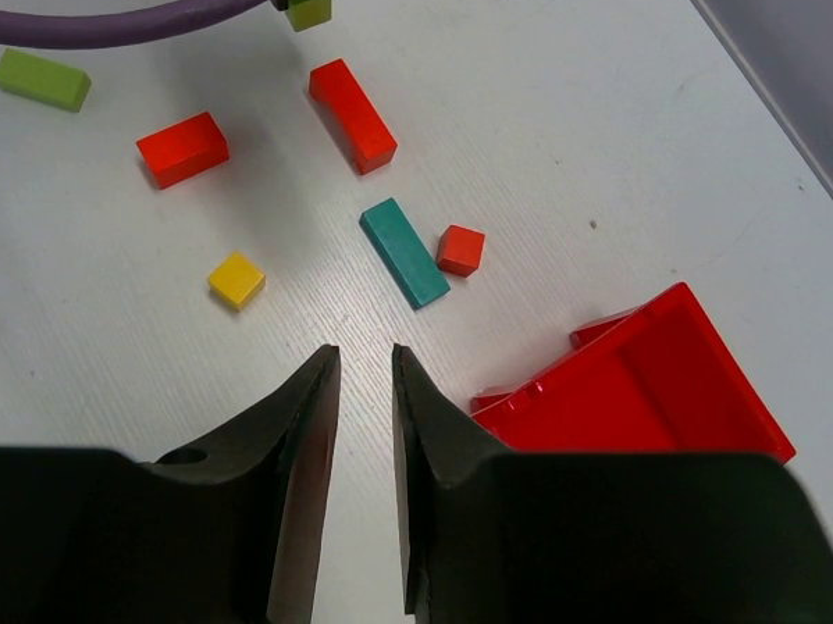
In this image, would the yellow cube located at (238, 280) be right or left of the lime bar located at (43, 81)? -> right
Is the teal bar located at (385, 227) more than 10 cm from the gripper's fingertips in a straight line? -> yep
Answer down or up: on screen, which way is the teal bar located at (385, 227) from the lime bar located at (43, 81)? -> down
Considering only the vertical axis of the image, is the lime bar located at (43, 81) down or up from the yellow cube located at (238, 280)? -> up
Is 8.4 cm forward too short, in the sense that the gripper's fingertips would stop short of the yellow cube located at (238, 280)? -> yep
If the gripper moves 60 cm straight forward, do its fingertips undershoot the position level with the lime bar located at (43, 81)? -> nope
